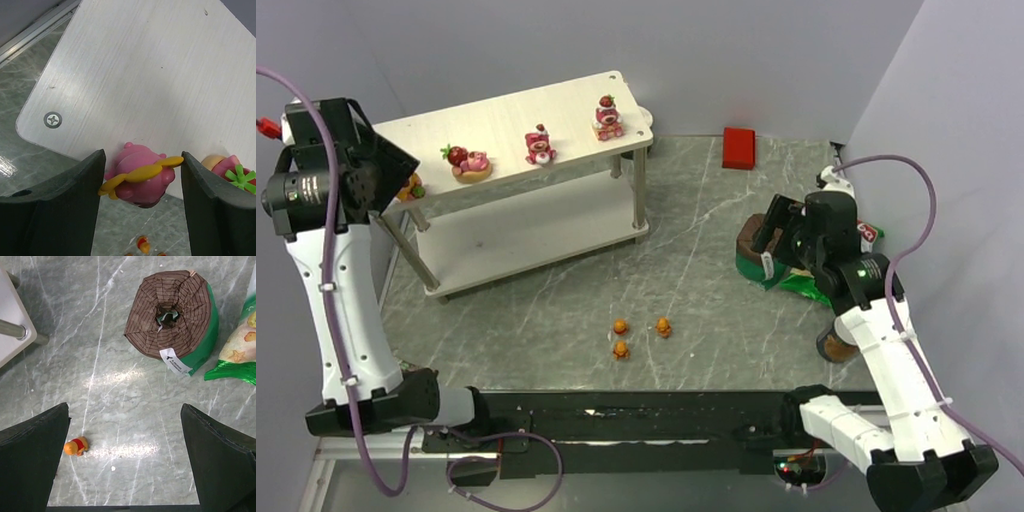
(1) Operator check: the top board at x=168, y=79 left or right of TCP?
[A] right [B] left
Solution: [A] right
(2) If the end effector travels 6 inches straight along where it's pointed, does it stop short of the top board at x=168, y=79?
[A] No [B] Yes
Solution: [A] No
